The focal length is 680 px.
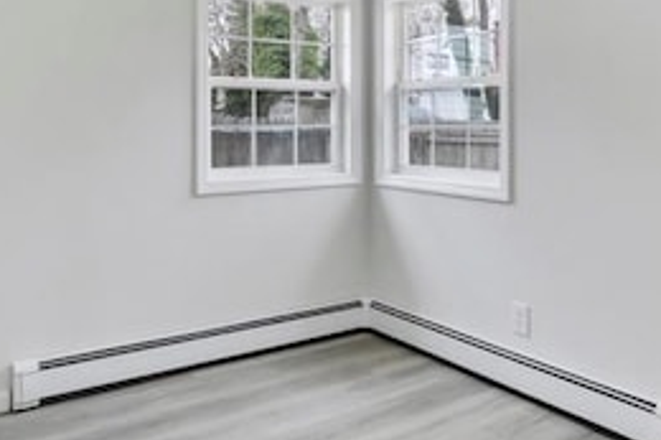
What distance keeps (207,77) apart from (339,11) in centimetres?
100

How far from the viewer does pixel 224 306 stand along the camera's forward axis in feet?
12.4

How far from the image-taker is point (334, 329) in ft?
13.7

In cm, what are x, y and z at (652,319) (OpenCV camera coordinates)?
(127, 37, 275)

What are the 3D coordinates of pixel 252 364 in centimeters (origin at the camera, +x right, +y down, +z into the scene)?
(-39, 71, 373)

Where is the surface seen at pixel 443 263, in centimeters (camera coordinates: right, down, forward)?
(61, 20, 372)

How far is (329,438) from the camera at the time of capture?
294 cm

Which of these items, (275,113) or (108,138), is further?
(275,113)

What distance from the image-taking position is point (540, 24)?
3.02 meters

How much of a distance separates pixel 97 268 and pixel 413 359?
5.53ft

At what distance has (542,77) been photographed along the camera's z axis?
3.05 meters

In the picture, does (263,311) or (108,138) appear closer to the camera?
(108,138)

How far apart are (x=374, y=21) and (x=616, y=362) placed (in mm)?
2273

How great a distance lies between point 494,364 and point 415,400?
1.44 feet

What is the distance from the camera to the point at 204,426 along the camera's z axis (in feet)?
10.0

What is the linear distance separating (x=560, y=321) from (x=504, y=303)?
1.08ft

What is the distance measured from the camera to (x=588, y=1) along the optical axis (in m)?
2.80

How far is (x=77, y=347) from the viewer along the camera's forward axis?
132 inches

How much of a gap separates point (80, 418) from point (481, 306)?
6.26 feet

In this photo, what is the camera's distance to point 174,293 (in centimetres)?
360
